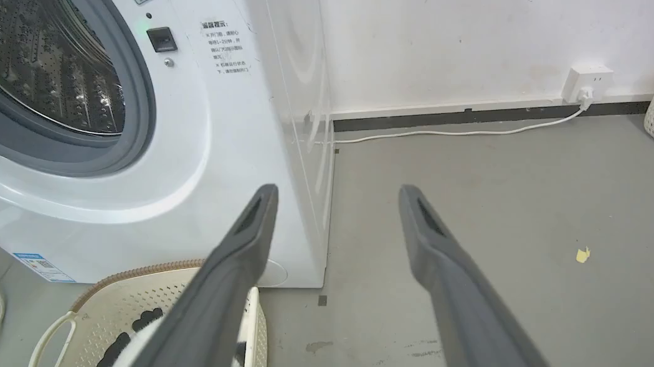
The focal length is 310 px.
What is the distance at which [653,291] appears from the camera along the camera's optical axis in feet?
1.663

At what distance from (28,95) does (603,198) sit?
1134 millimetres

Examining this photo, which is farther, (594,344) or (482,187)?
(482,187)

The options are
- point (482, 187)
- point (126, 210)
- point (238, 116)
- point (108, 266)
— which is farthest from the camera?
point (482, 187)

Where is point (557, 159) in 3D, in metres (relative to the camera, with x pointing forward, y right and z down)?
(0.757, 0.588, -0.062)

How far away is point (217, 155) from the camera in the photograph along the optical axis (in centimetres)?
35.2

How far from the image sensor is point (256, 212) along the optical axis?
0.316 feet

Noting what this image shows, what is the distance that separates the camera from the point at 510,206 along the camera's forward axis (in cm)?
67.8

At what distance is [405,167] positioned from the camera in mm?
810

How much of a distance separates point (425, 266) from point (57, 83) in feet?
2.274

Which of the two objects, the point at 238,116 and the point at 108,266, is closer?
the point at 238,116

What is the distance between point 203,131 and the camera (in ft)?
1.150

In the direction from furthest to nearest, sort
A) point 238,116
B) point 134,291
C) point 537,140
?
1. point 537,140
2. point 134,291
3. point 238,116

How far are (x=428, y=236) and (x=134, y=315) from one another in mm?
616

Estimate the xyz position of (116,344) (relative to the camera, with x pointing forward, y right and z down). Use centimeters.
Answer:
(42.8, -30.0, 23.0)

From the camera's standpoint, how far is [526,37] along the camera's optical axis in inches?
28.39

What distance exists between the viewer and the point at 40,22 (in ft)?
1.628

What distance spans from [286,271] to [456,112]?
25.83 inches

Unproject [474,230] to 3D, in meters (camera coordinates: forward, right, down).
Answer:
(0.648, 0.317, 0.100)

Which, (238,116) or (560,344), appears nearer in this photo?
(238,116)

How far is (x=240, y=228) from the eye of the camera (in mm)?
90

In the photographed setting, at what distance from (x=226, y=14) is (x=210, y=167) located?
0.179 m

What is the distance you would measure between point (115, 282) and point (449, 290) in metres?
0.572
